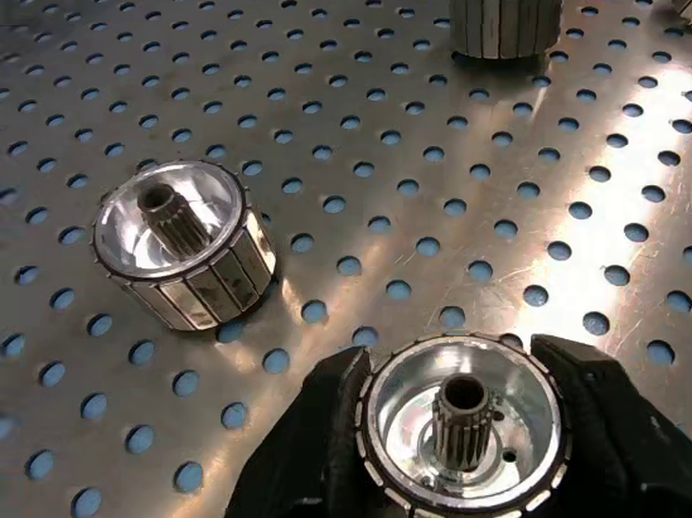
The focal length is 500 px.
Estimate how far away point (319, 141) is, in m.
0.160
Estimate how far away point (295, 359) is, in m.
0.123
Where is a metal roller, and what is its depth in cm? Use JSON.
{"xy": [499, 20], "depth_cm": 16.1}
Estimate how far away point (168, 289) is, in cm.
11.2
